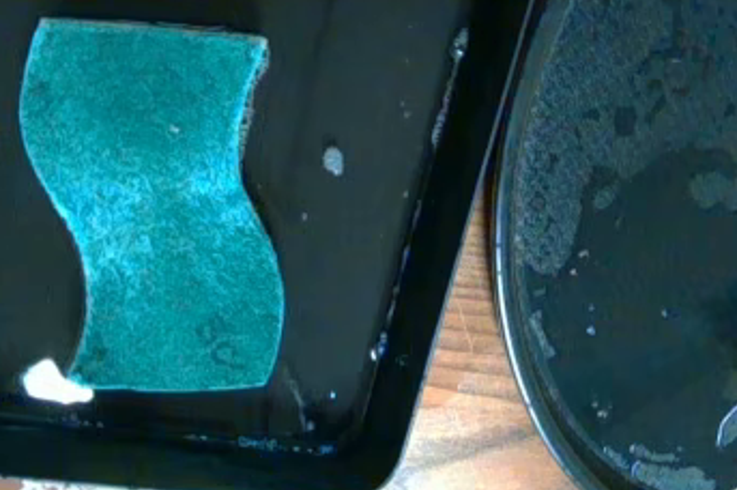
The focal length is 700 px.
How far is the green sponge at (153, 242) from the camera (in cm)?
24.2
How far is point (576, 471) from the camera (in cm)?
30.0
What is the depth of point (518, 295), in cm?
28.0
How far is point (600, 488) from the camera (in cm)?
30.9
